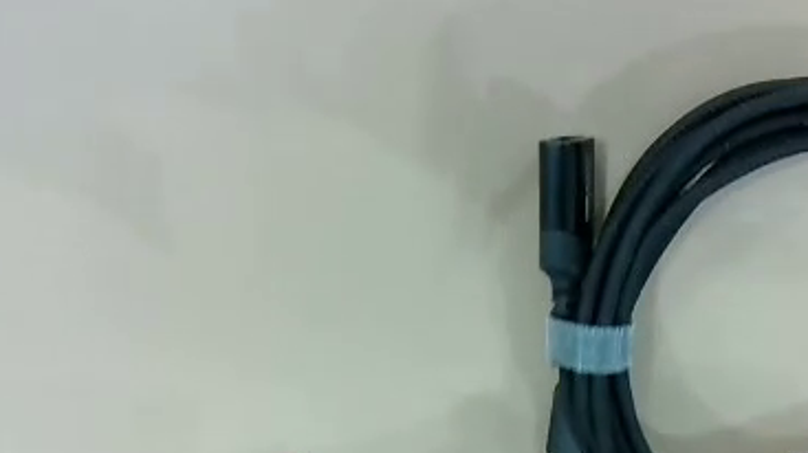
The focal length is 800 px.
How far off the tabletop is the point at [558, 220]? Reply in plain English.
Its height is 15 mm.
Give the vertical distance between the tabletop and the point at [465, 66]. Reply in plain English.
Its height is 0 mm.
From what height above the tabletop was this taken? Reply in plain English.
It's 194 mm up.
